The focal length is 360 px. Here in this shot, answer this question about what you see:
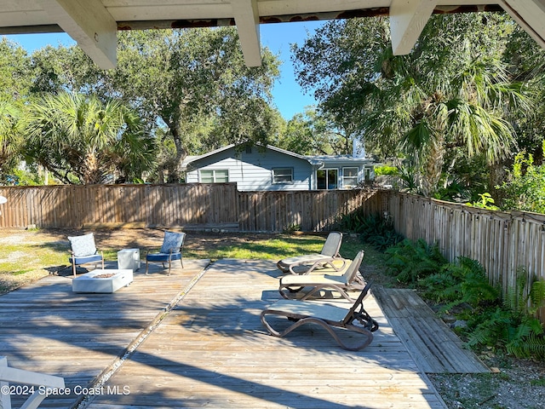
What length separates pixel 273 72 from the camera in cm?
1692

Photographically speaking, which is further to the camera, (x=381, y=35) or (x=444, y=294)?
(x=381, y=35)

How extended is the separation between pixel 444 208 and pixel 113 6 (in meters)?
7.53

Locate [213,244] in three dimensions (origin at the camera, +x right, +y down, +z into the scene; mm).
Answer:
(-2086, 1395, 12703)

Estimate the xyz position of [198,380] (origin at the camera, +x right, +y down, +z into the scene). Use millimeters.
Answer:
(-769, 1836, 3764)

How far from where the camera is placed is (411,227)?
10344 mm

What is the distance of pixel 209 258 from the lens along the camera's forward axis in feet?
34.4

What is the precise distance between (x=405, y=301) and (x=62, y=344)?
17.9 feet

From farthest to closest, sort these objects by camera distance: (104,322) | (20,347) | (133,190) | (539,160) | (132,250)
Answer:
(133,190), (539,160), (132,250), (104,322), (20,347)

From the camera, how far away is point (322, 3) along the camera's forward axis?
2.10 m

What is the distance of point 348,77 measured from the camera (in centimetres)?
1278

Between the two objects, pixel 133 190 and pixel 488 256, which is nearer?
pixel 488 256

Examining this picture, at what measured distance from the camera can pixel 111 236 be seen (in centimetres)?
1383

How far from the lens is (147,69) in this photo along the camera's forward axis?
51.0ft

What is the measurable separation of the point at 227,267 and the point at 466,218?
17.6 feet

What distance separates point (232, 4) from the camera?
1.80 metres

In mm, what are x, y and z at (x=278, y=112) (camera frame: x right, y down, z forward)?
(345, -4986, 19453)

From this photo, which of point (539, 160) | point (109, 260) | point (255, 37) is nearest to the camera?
point (255, 37)

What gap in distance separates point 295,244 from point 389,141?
190 inches

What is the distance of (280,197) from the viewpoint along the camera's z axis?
48.8 ft

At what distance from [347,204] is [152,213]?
8081 millimetres

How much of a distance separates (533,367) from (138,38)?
691 inches

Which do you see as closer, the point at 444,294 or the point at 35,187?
the point at 444,294
